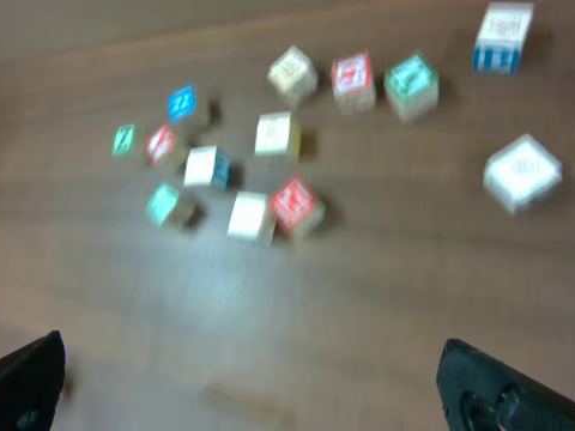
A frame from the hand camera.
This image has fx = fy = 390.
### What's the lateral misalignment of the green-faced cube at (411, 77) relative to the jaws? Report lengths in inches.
The off-center distance of the green-faced cube at (411, 77) from the gripper centerline is 5 inches to the right.

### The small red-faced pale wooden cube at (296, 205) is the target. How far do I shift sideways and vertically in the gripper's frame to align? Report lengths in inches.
The alignment correction needed for the small red-faced pale wooden cube at (296, 205) in the end effector's frame is 1 inch to the right and 2 inches down.

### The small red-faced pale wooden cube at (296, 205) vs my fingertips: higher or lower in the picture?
The small red-faced pale wooden cube at (296, 205) is higher in the picture.

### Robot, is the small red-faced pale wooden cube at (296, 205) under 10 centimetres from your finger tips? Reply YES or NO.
NO

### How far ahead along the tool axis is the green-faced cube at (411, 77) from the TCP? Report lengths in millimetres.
Along the tool axis, the green-faced cube at (411, 77) sits beyond the tool tip by 237 millimetres.

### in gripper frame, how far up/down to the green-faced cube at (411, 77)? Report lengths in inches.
The gripper's vertical error to the green-faced cube at (411, 77), expressed in its own frame, is 2 inches up.

